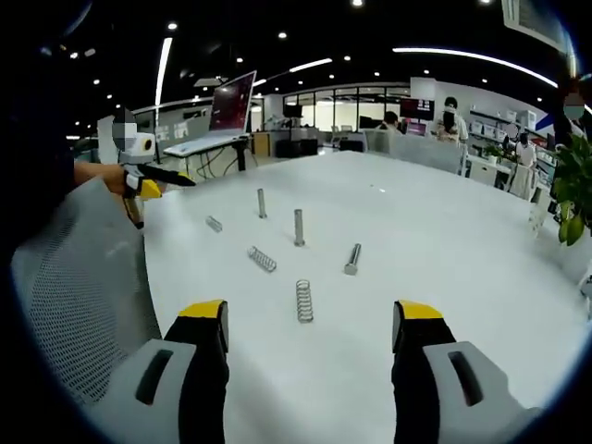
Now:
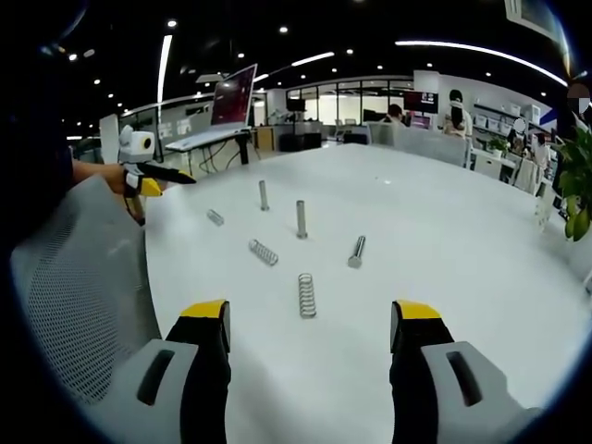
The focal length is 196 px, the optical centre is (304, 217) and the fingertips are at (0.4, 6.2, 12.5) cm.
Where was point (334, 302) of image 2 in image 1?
[331, 308]
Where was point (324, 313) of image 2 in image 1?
[321, 318]
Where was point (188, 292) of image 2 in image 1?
[187, 297]
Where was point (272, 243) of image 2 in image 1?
[270, 250]
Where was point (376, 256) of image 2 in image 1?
[371, 263]
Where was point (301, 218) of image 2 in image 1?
[298, 226]
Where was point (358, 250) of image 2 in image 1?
[354, 257]
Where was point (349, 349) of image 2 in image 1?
[345, 353]
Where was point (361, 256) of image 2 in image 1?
[356, 263]
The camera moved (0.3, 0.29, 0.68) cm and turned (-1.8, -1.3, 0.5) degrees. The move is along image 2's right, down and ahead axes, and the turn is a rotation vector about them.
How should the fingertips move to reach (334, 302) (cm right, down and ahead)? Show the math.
Match in image 1: (331, 308)
Lens distortion: small
With the camera's turn undone = (331, 308) rotated by (1.8, 1.3, -0.5) degrees = (336, 301)
Shift in x = 336 - 334 = 2 px, too small to triangulate
Depth by eye ~ 18.7 cm
Right of the camera ~ 3.1 cm
Down from the camera ~ 8.9 cm
Offset = (right, down, depth) - fingertips = (3.1, 8.9, 18.7) - (0.4, 6.2, 12.5) = (2.7, 2.7, 6.2) cm
Would closing now pinch that exact spot? no
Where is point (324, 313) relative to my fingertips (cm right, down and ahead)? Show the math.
Match in image 1: (321, 318)
Lens distortion: small
With the camera's turn undone = (321, 318) rotated by (1.8, 1.3, -0.5) degrees = (326, 310)
Shift in y = 310 - 313 = -3 px, too small to triangulate
Depth by eye ~ 17.6 cm
Right of the camera ~ 2.0 cm
Down from the camera ~ 9.5 cm
Offset = (right, down, depth) - fingertips = (2.0, 9.5, 17.6) - (0.4, 6.2, 12.5) = (1.6, 3.3, 5.1) cm
Would closing now pinch that exact spot? no
